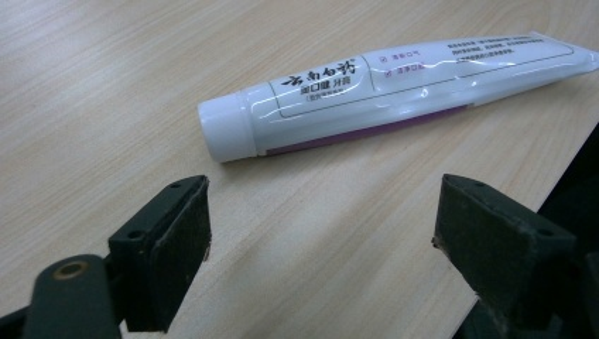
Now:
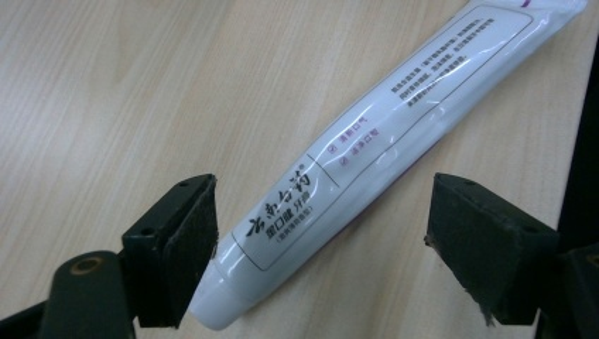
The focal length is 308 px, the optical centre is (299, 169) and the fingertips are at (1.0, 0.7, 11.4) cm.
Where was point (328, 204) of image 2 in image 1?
[361, 97]
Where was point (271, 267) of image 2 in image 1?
[292, 117]
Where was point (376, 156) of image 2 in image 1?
[413, 86]
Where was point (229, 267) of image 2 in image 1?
[255, 101]
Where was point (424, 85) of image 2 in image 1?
[474, 53]
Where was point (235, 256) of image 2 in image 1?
[265, 95]
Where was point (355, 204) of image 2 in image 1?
[381, 113]
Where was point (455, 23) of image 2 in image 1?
[513, 35]
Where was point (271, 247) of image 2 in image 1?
[300, 102]
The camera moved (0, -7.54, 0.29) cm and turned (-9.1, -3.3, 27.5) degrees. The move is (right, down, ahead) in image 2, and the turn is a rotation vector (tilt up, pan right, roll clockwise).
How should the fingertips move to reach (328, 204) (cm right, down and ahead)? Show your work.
Same point in image 1: (361, 97)
Lens distortion: small
With the camera's turn undone = (361, 97) rotated by (9.1, 3.3, -27.5) degrees = (328, 17)
Parallax in y = 17 - 204 = -187 px
Pixels from centre = 17 - 169 = -152 px
Depth = (focal length × move down - pixels from centre × move ahead) / parallax = (308 × (-7.54) - (-152) × 0.29) / (-187) = (-2322.32 - (-44.08)) / (-187) = -2278.24 / (-187) = 12.2 cm
Right of the camera = (x - centre x) × depth / focal length = (328 - 299) × 12.2 / 308 = 1.1 cm
Down from the camera = (y - centre y) × depth / focal length = (204 - 169) × 12.2 / 308 = 1.4 cm
Offset = (right, down, depth) - fingertips = (1.1, 1.4, 12.2) - (1.0, 0.7, 11.4) = (0.1, 0.7, 0.8) cm
Between the fingers? maybe
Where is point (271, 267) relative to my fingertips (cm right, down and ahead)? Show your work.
Same point in image 1: (292, 117)
Lens distortion: small
With the camera's turn undone = (292, 117) rotated by (9.1, 3.3, -27.5) degrees = (273, 72)
Parallax in y = 72 - 267 = -195 px
Pixels from centre = 72 - 169 = -97 px
Depth = (focal length × move down - pixels from centre × move ahead) / parallax = (308 × (-7.54) - (-97) × 0.29) / (-195) = (-2322.32 - (-28.13)) / (-195) = -2294.19 / (-195) = 11.8 cm
Right of the camera = (x - centre x) × depth / focal length = (271 - 299) × 11.8 / 308 = -1.1 cm
Down from the camera = (y - centre y) × depth / focal length = (267 - 169) × 11.8 / 308 = 3.8 cm
Offset = (right, down, depth) - fingertips = (-1.1, 3.8, 11.8) - (1.0, 0.7, 11.4) = (-2.1, 3.1, 0.4) cm
Between the fingers? no
